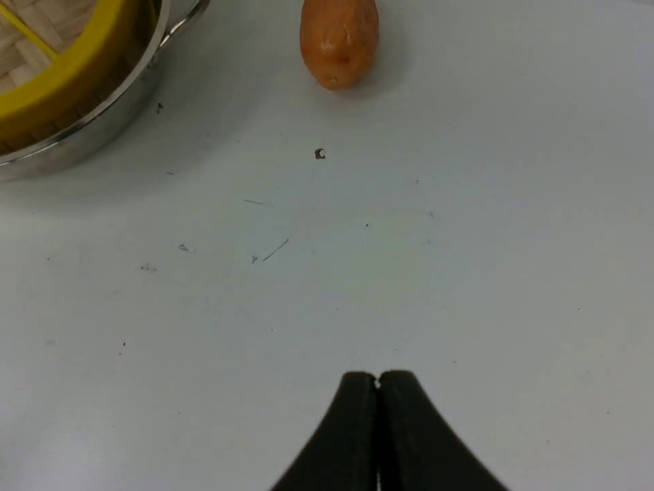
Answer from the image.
Range to the point at (487, 384) in millimetres?
Answer: approx. 412 mm
What's the camera's distance to the point at (396, 247) in millimetres?
Answer: approx. 455 mm
what is distance of the point at (121, 297) to the camera
I need it in millimetres.
Answer: approx. 457 mm
What distance is the point at (164, 365) from the camera at in millimetres?
Answer: approx. 435 mm
what depth is the point at (81, 424) at
I need it in millimetres.
Answer: approx. 424 mm
Determine whether the point at (611, 279) is positioned at a distance of less than 930 mm from the camera. (Y/N)
Answer: Y
